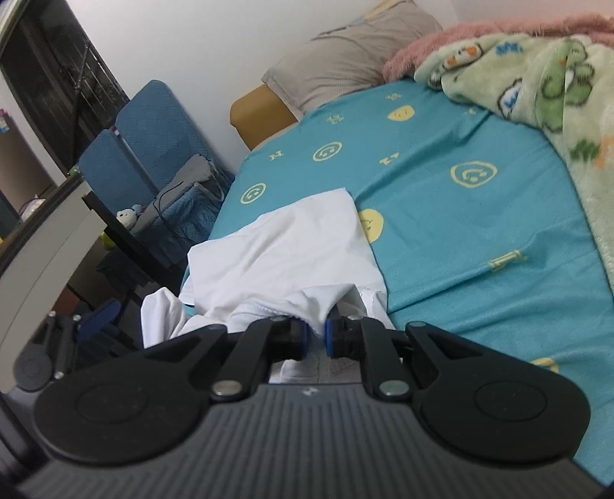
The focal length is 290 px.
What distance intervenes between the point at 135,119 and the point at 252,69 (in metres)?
0.632

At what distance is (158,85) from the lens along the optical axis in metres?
1.054

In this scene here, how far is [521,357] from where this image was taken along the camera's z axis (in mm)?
166

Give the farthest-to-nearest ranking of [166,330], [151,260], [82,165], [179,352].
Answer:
[82,165]
[151,260]
[166,330]
[179,352]

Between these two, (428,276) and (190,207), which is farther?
(190,207)

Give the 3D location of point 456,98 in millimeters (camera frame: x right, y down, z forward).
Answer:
(310, -300, 503)

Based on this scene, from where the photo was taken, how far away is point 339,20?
2.946 ft

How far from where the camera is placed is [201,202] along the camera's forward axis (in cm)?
100.8

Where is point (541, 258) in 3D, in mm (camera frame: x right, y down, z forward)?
(231, 20, 218)

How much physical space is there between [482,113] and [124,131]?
1487mm

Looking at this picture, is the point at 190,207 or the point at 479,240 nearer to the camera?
the point at 479,240

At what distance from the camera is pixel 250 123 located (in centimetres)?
105.0

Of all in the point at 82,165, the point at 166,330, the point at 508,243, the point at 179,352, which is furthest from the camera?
the point at 82,165

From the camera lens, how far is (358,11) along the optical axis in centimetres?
86.9

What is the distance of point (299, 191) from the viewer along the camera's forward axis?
21.82 inches

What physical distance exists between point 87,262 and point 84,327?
53.84 inches

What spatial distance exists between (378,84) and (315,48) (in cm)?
26.2

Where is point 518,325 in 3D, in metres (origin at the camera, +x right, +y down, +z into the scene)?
(0.175, 0.073, 0.187)

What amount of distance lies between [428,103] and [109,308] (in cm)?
71.2

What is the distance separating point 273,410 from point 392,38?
1.070 meters

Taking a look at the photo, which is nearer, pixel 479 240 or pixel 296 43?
pixel 479 240

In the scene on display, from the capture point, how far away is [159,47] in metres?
0.948

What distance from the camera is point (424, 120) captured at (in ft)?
1.752
